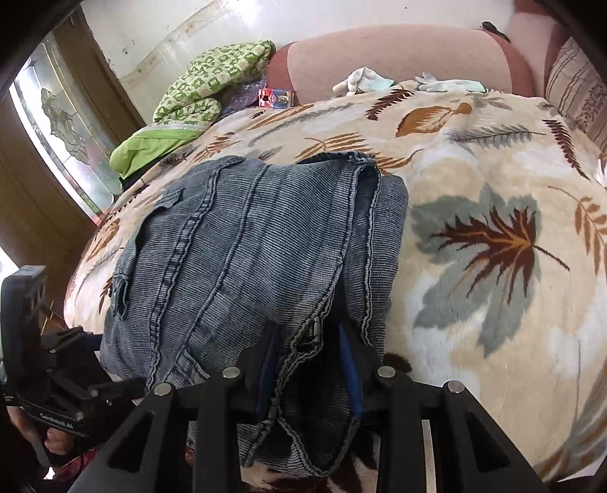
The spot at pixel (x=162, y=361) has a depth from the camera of 12.1 centimetres.
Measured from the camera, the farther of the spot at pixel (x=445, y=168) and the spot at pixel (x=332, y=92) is the spot at pixel (x=332, y=92).
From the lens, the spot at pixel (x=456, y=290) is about 11.7 centimetres away.
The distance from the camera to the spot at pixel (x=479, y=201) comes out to 13.4 centimetres.
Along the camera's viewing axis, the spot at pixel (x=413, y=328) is 11.6 centimetres out.
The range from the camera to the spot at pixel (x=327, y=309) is 11.7 centimetres.
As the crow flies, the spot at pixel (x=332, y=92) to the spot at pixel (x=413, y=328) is 60.9 centimetres.
